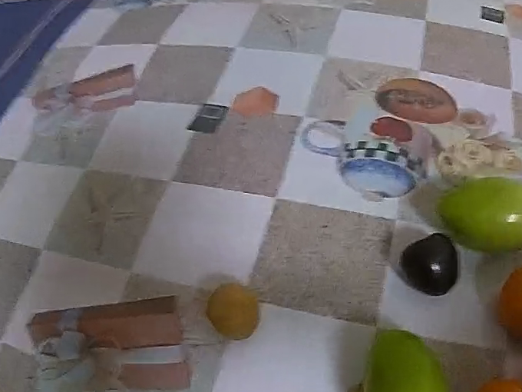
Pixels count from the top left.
1. Would taping a card over the left half of the image leave the green apple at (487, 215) mostly uncovered?
1) yes
2) no
1) yes
2. Suppose the image is mirrored top-to-bottom; is the green apple then positioned lower in it than the small tan round fruit at (231, 306)?
1) no
2) yes
2) yes
3. If the wrist camera rolled 180 degrees about its lens axis, on which side of the green apple would the small tan round fruit at (231, 306) appear, right or left?
1) right
2) left
1) right
